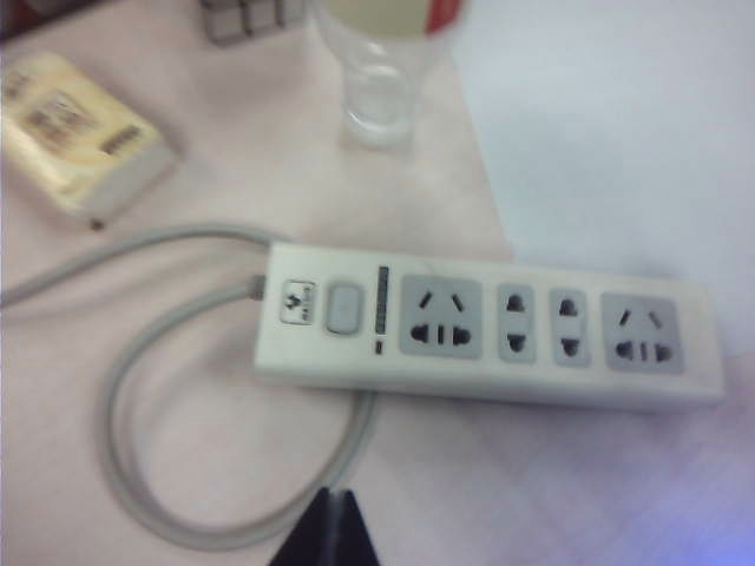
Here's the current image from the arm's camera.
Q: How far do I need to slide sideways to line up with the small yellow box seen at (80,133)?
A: Left: 132 mm
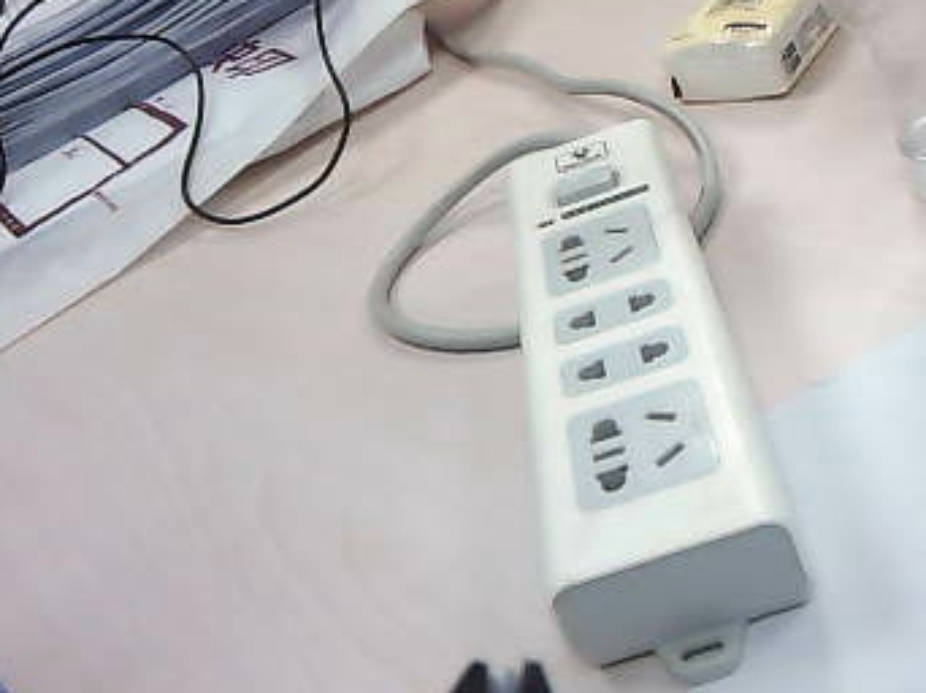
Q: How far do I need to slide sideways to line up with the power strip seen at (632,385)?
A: Right: 9 mm
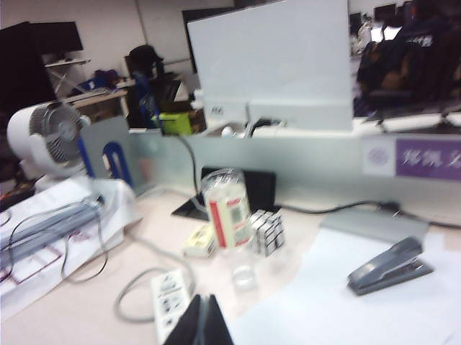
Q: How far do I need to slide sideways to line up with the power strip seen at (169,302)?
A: Left: 93 mm
